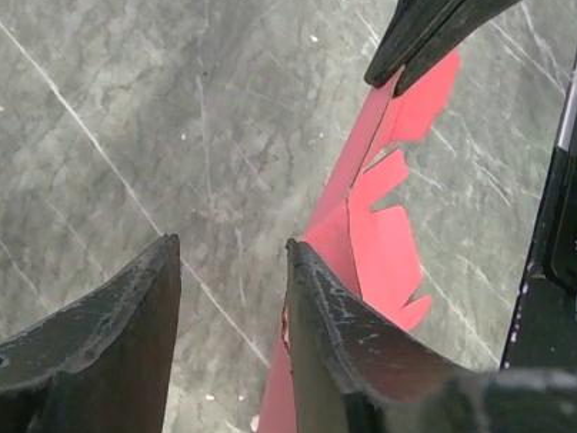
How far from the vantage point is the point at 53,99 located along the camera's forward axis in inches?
13.94

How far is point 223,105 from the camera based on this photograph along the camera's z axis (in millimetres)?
398

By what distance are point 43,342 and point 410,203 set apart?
0.366 meters

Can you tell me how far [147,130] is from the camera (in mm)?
371

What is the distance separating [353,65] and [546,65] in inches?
7.80

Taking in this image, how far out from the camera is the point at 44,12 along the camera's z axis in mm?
370

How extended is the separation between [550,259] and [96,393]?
43.4cm

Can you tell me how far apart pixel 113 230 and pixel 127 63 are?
0.112 meters

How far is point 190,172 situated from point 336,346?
0.298m

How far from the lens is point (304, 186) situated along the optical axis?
40.1 centimetres

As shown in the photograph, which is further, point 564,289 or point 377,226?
point 564,289

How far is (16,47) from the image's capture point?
0.355 m

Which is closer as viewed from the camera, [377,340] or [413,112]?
[377,340]

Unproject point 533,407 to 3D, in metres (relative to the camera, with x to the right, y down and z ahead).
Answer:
(0.013, 0.010, 0.034)

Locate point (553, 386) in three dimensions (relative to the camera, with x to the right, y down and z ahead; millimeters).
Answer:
(15, 9, 35)

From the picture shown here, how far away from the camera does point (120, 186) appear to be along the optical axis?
0.353 metres

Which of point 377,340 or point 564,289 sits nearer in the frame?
point 377,340

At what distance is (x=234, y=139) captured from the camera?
0.393 m

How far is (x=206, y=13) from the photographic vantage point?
0.418 m

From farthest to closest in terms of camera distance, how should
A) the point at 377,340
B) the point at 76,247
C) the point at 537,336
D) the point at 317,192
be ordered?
the point at 537,336 → the point at 317,192 → the point at 76,247 → the point at 377,340

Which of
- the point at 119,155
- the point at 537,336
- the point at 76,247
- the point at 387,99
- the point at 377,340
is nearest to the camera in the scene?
the point at 377,340

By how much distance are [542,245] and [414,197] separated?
0.107 metres

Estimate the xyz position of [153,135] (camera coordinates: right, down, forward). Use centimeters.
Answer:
(-8.2, -5.0, 37.1)
